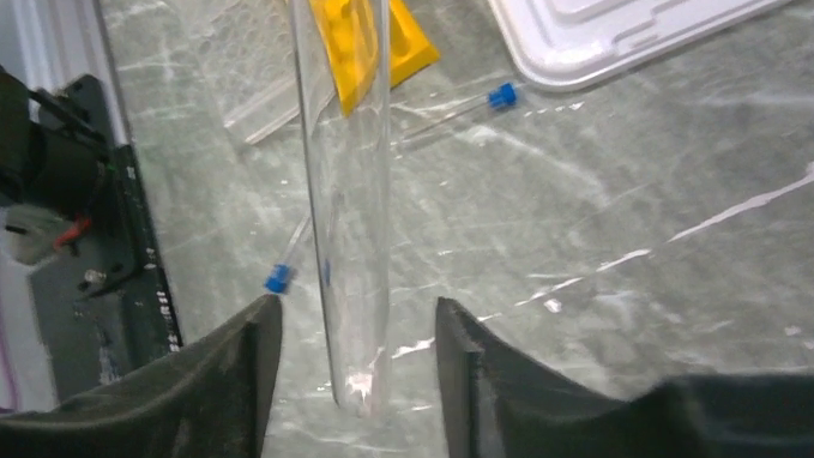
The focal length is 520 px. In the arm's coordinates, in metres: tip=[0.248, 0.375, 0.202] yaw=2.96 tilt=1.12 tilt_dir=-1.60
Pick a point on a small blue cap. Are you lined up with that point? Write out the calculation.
Small blue cap: pixel (505, 95)
Where the gripper would land, going straight down: (464, 338)
Offset right in the image ≈ 0.034 m
Offset up in the image ≈ 0.156 m
Image right, in the arm's axes = (cos(yaw), sin(yaw)) = (cos(2.96), sin(2.96)) = (-0.984, 0.181)
Image up, in the arm's axes = (-sin(yaw), cos(yaw)) = (-0.181, -0.984)
Move = offset right × image right + offset up × image up = 0.034 × (-0.984, 0.181) + 0.156 × (-0.181, -0.984) = (-0.062, -0.147) m
Target = tip + move = (0.248, 0.375) + (-0.062, -0.147) = (0.186, 0.228) m
Length of the move = √((-0.062)² + (-0.147)²) = 0.160 m
Lined up (within 0.02 m)? 0.160 ≥ 0.02, so no
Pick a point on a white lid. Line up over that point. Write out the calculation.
White lid: pixel (592, 12)
Where the gripper would land, going straight down: (464, 338)
Offset right in the image ≈ 0.091 m
Offset up in the image ≈ 0.199 m
Image right, in the arm's axes = (cos(yaw), sin(yaw)) = (cos(2.96), sin(2.96)) = (-0.984, 0.181)
Image up, in the arm's axes = (-sin(yaw), cos(yaw)) = (-0.181, -0.984)
Move = offset right × image right + offset up × image up = 0.091 × (-0.984, 0.181) + 0.199 × (-0.181, -0.984) = (-0.126, -0.179) m
Target = tip + move = (0.248, 0.375) + (-0.126, -0.179) = (0.122, 0.196) m
Length of the move = √((-0.126)² + (-0.179)²) = 0.219 m
Lined up to begin with (within 0.02 m)? 0.219 ≥ 0.02, so no
